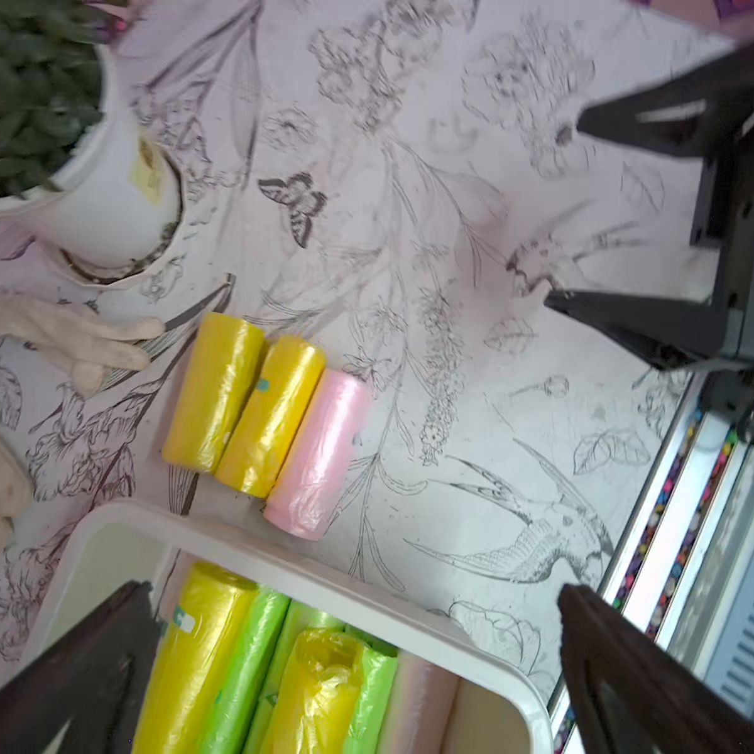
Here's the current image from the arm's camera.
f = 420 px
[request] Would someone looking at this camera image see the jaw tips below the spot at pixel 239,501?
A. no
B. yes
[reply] B. yes
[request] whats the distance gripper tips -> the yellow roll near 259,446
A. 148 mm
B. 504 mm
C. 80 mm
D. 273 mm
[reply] D. 273 mm
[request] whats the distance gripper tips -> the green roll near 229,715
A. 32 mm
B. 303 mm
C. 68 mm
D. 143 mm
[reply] B. 303 mm
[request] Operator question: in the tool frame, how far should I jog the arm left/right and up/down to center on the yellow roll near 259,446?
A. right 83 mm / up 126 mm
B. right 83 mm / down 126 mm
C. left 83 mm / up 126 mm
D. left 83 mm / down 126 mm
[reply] D. left 83 mm / down 126 mm
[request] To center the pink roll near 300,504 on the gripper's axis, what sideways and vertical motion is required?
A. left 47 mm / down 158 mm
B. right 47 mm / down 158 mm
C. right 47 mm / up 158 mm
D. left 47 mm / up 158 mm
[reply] A. left 47 mm / down 158 mm
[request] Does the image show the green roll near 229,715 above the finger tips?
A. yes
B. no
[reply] B. no
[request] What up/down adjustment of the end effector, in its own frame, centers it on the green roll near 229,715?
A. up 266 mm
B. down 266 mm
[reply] B. down 266 mm
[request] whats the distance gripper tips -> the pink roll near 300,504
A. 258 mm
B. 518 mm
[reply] A. 258 mm
